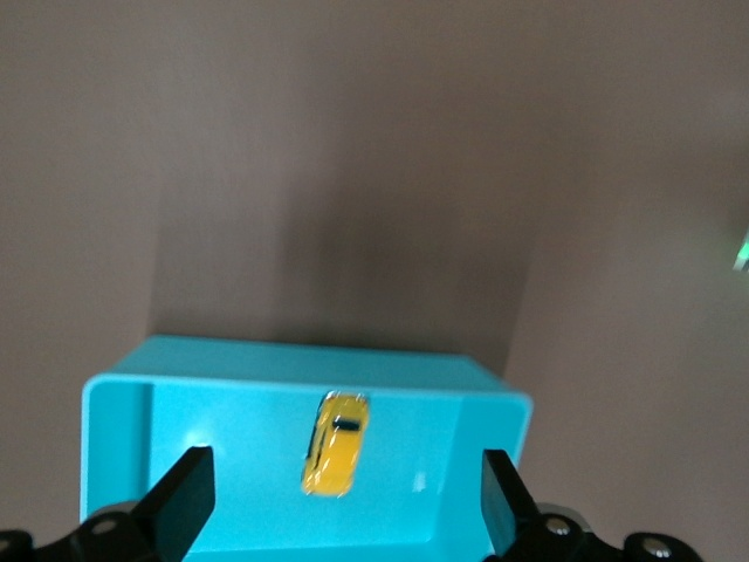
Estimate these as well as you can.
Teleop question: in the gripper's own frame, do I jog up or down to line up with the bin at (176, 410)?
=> Down.
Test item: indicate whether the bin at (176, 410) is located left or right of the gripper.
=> Left.
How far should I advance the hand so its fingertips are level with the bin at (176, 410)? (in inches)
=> ~9.0 inches.
